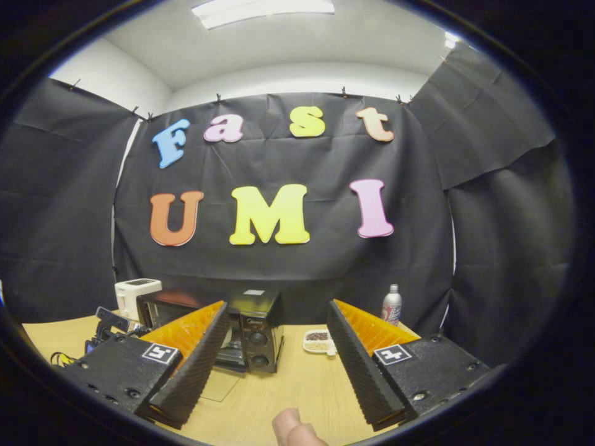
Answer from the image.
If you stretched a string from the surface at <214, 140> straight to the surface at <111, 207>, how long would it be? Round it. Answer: 75cm
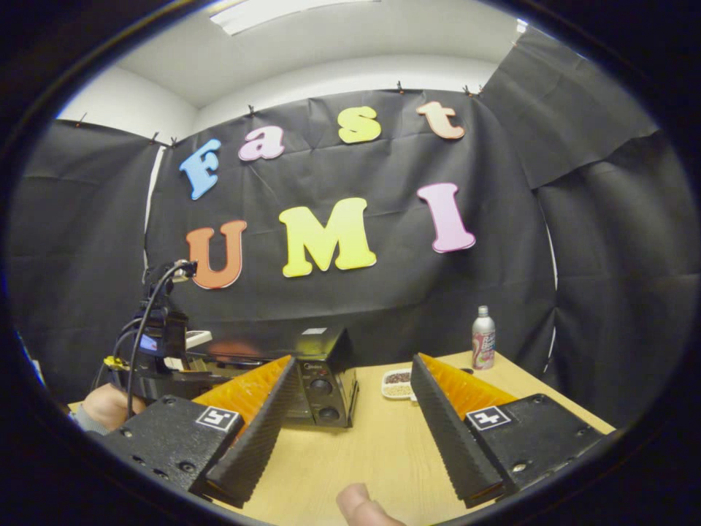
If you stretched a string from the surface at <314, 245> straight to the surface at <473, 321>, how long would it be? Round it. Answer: 68cm
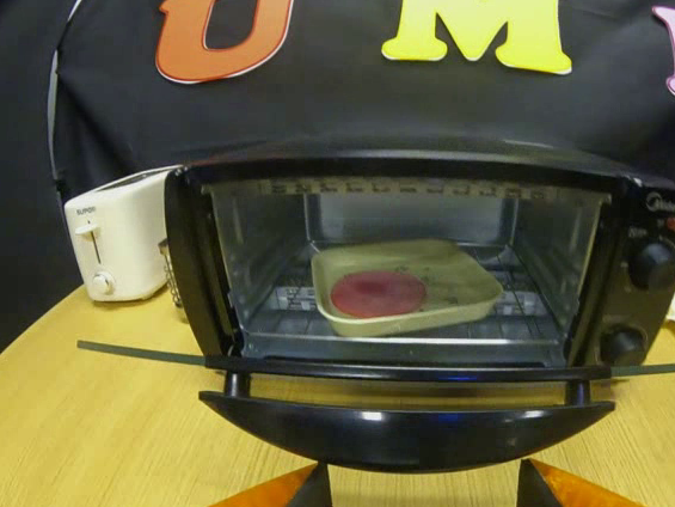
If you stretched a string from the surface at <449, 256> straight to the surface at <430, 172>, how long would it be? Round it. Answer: 16cm
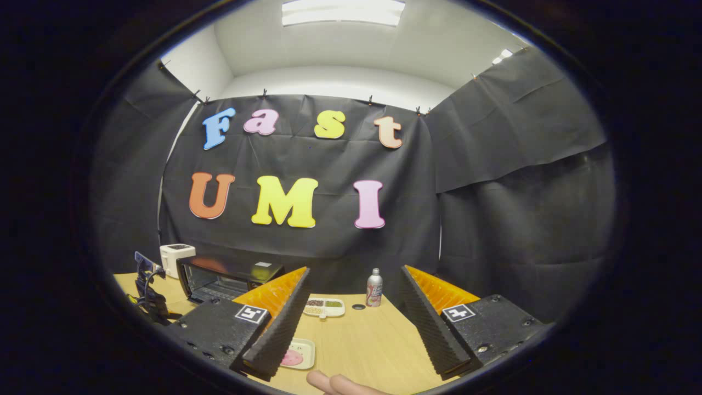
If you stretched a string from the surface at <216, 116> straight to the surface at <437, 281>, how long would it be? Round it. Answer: 153cm
